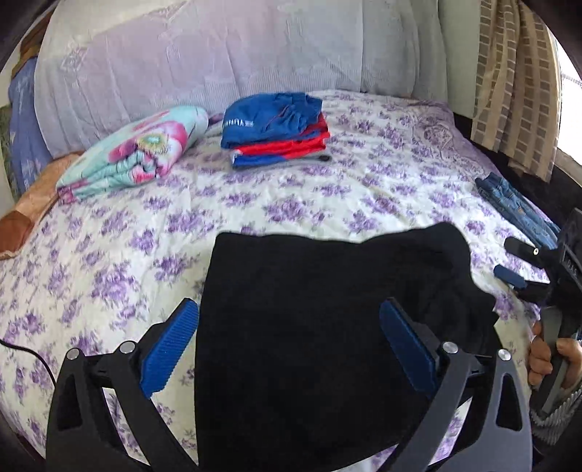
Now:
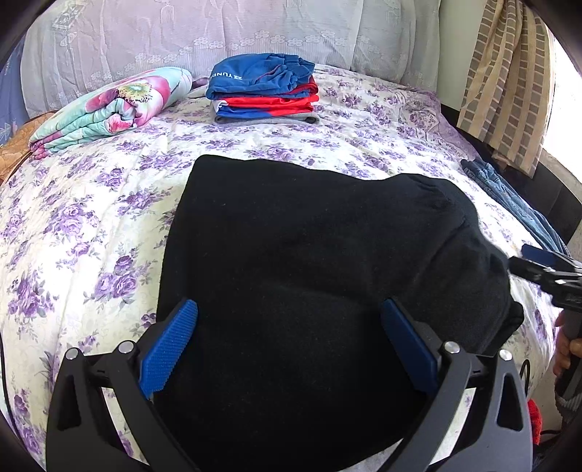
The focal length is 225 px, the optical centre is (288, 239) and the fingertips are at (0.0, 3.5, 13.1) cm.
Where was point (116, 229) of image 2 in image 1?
[156, 294]
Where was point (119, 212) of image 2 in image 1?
[156, 277]
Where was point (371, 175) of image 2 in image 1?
[378, 225]
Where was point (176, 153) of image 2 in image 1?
[200, 212]
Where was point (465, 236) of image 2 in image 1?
[451, 290]
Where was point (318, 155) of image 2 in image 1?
[328, 206]
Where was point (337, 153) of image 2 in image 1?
[347, 201]
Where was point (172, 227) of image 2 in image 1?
[202, 299]
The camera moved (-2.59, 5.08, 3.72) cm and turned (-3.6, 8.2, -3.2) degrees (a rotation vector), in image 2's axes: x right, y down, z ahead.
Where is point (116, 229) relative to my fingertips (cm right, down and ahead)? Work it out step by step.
In image 1: (156, 294)
Lens distortion: too large to triangulate
Depth by eye ≈ 16.2 cm
Right of the camera ≈ -15.8 cm
Down from the camera ≈ -0.9 cm
From the fingertips = (right, down, depth) - fingertips = (-15.8, -0.9, 16.2) - (0.0, 3.5, 13.1) = (-15.8, -4.4, 3.1) cm
If I closed now, would that point be between the fingertips? no
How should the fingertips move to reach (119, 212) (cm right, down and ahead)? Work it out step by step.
In image 1: (156, 277)
Lens distortion: too large to triangulate
Depth by eye ≈ 17.8 cm
Right of the camera ≈ -17.1 cm
Down from the camera ≈ -2.7 cm
From the fingertips = (right, down, depth) - fingertips = (-17.1, -2.7, 17.8) - (0.0, 3.5, 13.1) = (-17.1, -6.2, 4.7) cm
If I closed now, would that point be between the fingertips? no
